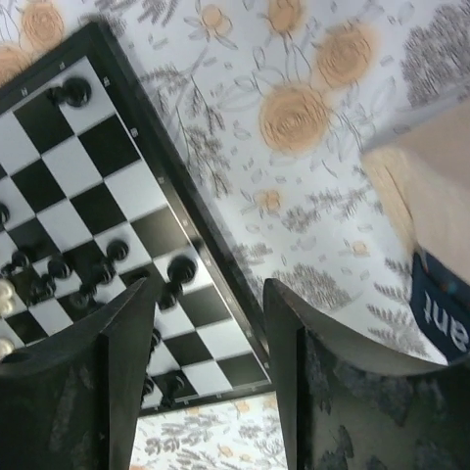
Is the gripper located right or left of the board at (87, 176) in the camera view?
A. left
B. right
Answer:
B.
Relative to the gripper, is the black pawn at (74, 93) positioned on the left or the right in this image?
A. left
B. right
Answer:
A.
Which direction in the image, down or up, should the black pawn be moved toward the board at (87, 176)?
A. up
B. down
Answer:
B.
